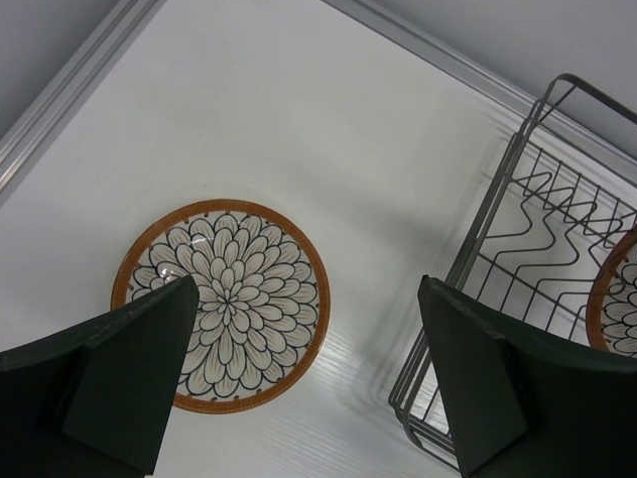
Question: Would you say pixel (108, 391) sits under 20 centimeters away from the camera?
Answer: yes

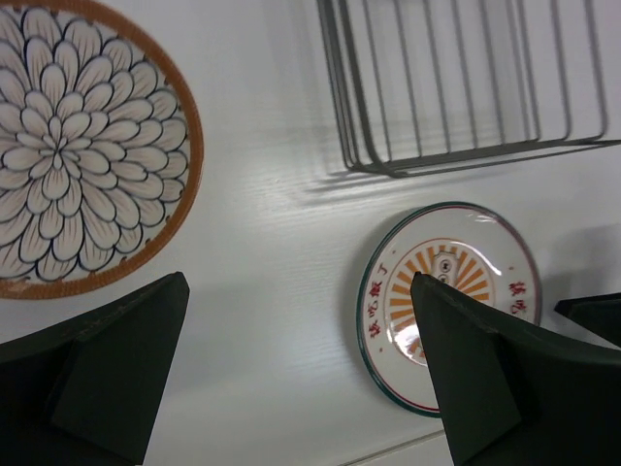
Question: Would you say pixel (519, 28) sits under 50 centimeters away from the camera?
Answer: yes

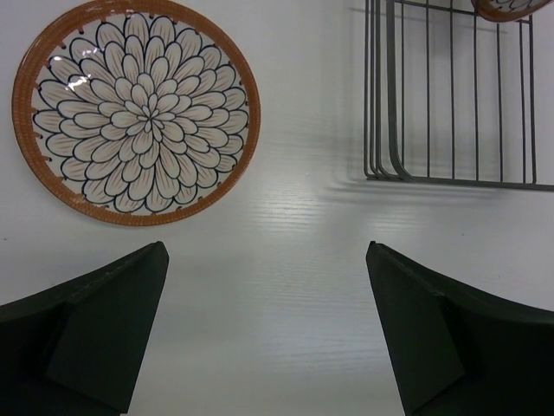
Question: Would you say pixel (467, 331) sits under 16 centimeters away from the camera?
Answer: yes

